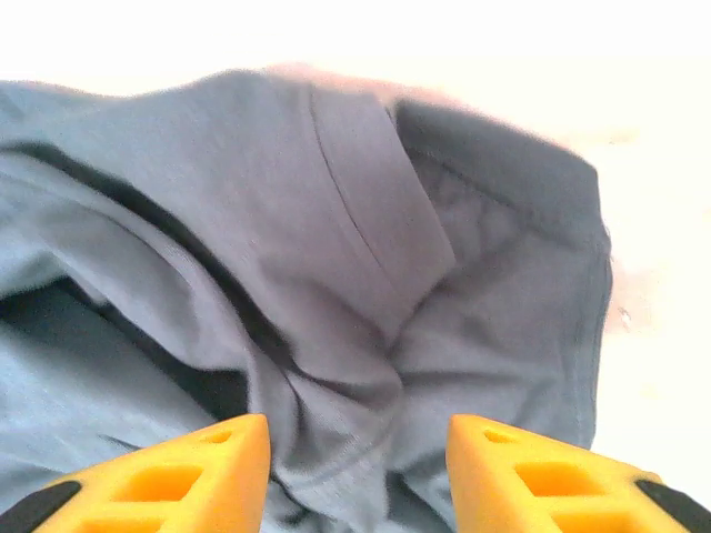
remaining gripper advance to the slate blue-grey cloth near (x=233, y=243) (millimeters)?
76 mm.
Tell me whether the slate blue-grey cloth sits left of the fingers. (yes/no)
Yes.
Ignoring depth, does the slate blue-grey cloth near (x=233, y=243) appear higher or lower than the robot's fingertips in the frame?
Higher.
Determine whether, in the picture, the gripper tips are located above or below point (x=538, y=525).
Above.
